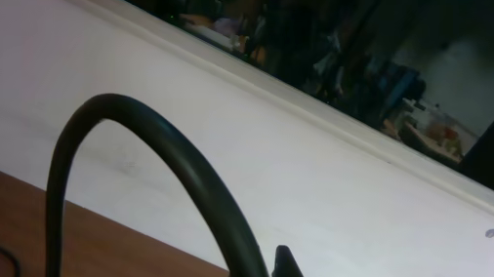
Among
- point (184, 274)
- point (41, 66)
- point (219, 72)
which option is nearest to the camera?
point (219, 72)

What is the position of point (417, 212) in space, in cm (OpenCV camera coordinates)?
(30.8, 13.5, 54.3)

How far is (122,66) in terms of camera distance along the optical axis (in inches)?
20.89

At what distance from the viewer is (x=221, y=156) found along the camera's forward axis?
56.1 cm

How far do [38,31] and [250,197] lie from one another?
0.438 m

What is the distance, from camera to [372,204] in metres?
0.551

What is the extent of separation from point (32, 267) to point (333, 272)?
0.523m

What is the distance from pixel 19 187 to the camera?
62.8 cm

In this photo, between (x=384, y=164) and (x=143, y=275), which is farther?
(x=143, y=275)

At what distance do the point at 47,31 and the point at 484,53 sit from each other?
998 mm

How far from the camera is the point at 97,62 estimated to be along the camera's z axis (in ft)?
1.755

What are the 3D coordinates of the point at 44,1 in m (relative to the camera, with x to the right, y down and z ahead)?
(-0.307, -0.209, 0.513)

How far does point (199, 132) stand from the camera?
0.551m

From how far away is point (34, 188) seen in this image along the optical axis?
2.100 feet

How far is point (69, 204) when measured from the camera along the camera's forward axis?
0.642 meters

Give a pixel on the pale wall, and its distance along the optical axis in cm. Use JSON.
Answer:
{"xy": [351, 217], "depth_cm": 56.6}

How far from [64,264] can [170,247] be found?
0.610 ft

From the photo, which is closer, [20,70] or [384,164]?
[384,164]

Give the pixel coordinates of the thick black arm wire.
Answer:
[155, 134]
